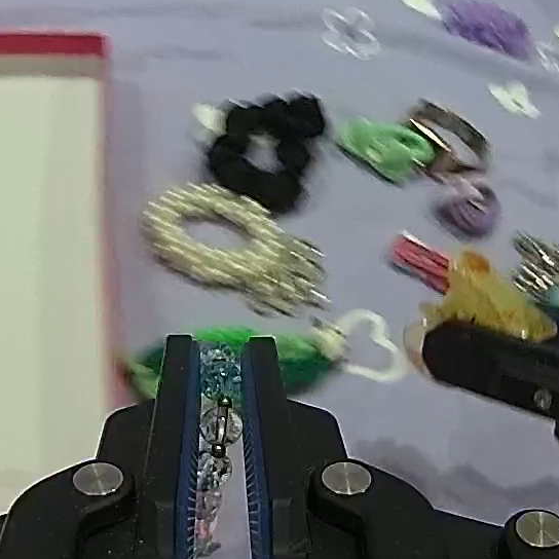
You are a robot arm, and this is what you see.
the black scrunchie at pixel (294, 119) real width:
2 inches
